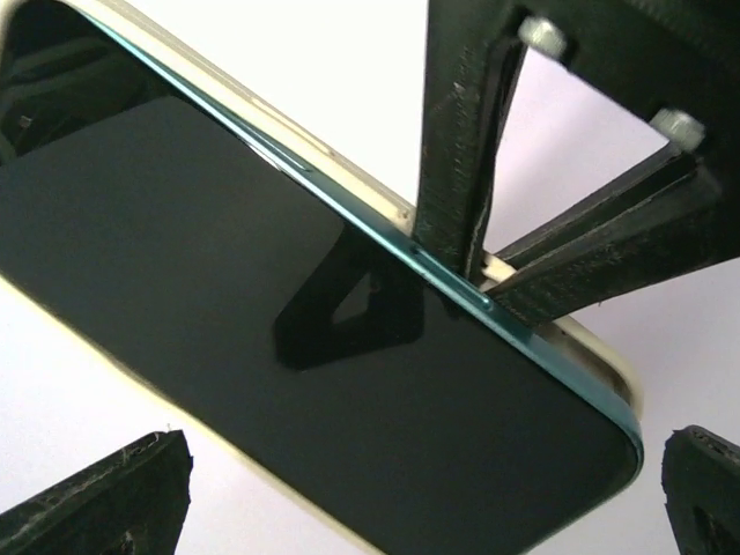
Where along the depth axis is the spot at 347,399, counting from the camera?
roughly 4.5 in
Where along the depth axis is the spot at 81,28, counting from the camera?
roughly 3.7 in
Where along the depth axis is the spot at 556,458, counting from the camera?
roughly 4.0 in
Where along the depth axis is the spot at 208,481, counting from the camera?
roughly 16.0 in
